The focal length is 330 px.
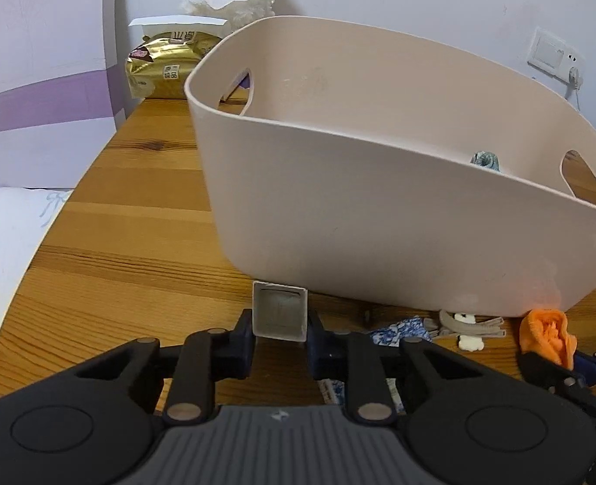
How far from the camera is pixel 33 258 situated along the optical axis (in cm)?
19.1

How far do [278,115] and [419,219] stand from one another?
0.21m

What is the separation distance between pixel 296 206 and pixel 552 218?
0.364 ft

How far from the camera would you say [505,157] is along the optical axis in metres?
0.29

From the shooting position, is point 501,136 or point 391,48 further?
point 501,136

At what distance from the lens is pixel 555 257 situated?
4.95 inches

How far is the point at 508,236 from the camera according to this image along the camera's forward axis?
0.12 m

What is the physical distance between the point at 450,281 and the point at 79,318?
0.22m

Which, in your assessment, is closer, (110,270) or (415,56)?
(110,270)

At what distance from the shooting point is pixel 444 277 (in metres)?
0.15

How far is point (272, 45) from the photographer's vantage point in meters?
0.23

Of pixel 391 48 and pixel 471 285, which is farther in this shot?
pixel 391 48

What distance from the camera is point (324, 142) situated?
0.333 feet

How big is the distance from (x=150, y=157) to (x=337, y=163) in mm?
231

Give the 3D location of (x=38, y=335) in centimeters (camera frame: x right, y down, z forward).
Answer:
(-16.8, 6.2, 15.5)

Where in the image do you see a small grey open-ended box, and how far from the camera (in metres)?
(279, 311), 0.137 metres

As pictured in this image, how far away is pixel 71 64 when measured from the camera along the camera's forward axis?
1.306 feet

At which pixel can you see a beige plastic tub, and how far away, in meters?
(366,225), 0.132 meters

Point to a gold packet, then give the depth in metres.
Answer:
[166,64], 0.321 metres

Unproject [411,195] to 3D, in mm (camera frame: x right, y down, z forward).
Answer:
(41, -17, 113)
